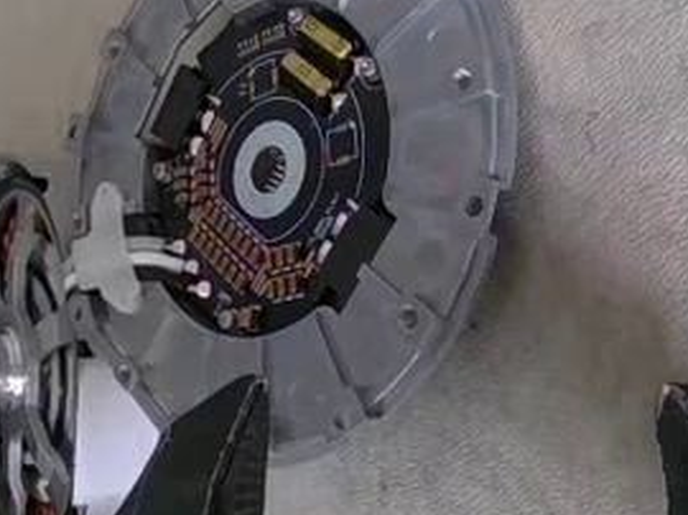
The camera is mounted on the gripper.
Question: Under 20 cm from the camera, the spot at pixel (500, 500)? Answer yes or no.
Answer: Yes

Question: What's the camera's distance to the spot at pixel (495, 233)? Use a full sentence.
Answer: The camera is separated from the spot at pixel (495, 233) by 13.6 cm.

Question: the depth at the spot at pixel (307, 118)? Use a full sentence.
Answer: The image puts the spot at pixel (307, 118) at a depth of 15.6 cm.

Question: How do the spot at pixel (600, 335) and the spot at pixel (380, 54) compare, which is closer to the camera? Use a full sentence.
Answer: Of the two, the spot at pixel (600, 335) and the spot at pixel (380, 54), the one nearest the camera is the spot at pixel (600, 335).

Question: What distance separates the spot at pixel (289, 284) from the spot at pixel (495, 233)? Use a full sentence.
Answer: The estimated distance from the spot at pixel (495, 233) to the spot at pixel (289, 284) is 3.6 cm.

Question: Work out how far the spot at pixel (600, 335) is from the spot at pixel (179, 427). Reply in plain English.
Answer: Straight-line distance, the spot at pixel (600, 335) to the spot at pixel (179, 427): 5.7 cm.

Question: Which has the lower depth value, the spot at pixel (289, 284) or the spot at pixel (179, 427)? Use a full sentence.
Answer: Of the spot at pixel (289, 284) and the spot at pixel (179, 427), the camera is closer to the spot at pixel (179, 427).

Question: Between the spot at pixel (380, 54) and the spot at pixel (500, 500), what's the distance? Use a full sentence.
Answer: The direct distance between the spot at pixel (380, 54) and the spot at pixel (500, 500) works out to 6.5 cm.

